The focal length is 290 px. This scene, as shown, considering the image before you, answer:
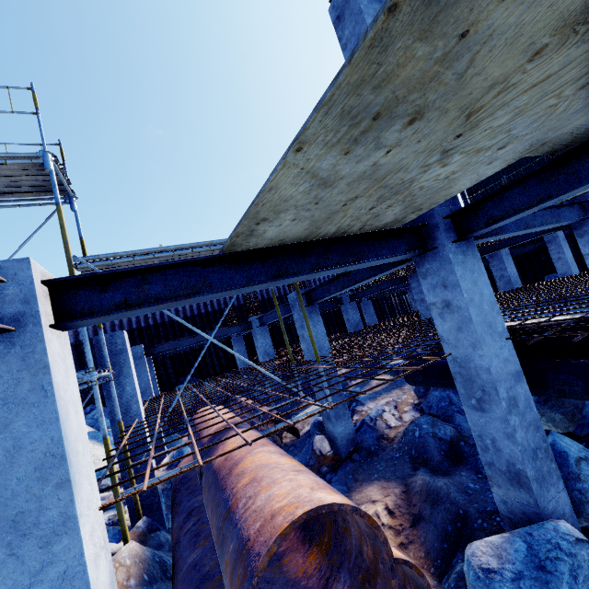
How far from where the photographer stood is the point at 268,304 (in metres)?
23.8

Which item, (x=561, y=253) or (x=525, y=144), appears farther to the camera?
(x=561, y=253)

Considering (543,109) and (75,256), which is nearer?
(543,109)

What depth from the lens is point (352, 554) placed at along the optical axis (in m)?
2.89

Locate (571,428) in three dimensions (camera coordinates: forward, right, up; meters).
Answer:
(5.44, 5.11, -2.47)

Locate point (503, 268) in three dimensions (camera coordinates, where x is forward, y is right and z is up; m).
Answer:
(12.77, 9.08, 1.14)

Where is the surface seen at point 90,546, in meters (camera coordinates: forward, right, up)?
(2.08, -1.44, -1.78)

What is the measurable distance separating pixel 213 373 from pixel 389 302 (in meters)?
17.7

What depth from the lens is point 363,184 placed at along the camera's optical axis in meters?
2.25

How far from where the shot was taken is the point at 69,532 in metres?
1.95

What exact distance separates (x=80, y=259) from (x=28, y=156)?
2.13 m

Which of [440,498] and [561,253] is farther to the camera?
[561,253]

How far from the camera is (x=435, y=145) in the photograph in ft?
6.47

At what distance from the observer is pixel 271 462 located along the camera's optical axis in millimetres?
3348

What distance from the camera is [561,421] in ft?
18.0

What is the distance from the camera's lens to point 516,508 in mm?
3875

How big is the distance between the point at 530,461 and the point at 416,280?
7.72m

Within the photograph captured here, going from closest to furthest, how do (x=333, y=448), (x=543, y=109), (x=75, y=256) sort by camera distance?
(x=543, y=109)
(x=75, y=256)
(x=333, y=448)

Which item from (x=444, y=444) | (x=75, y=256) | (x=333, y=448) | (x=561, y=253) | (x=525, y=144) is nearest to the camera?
(x=525, y=144)

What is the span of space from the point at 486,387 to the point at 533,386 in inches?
87.9

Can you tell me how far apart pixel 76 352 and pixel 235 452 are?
62.9 feet

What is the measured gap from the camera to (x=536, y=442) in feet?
12.6

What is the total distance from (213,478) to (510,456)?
3878 millimetres
